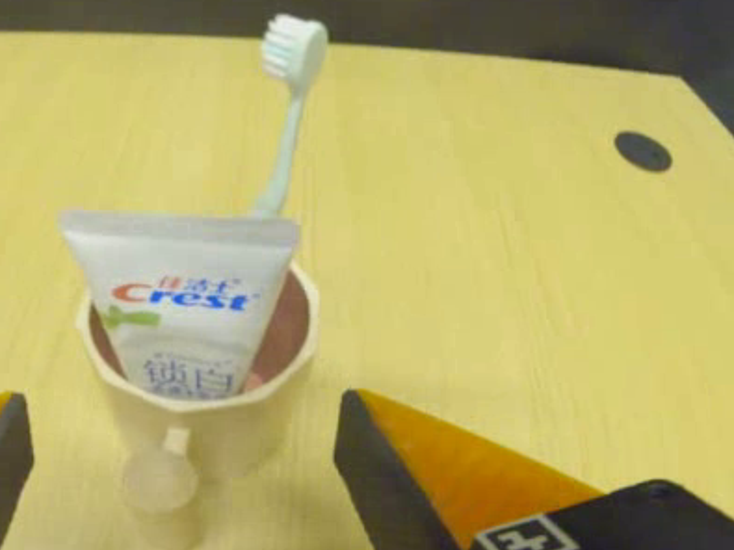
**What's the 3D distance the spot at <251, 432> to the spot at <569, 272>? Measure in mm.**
My estimate is 228 millimeters.

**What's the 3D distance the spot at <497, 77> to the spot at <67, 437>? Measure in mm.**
My estimate is 433 millimeters.

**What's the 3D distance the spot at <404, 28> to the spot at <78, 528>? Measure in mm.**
My estimate is 475 millimeters.

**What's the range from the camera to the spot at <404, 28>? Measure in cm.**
Estimated at 48.8 centimeters.

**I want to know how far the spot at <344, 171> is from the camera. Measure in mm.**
Approximately 372 millimeters.

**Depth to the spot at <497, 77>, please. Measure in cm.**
Close to 48.2 centimeters.

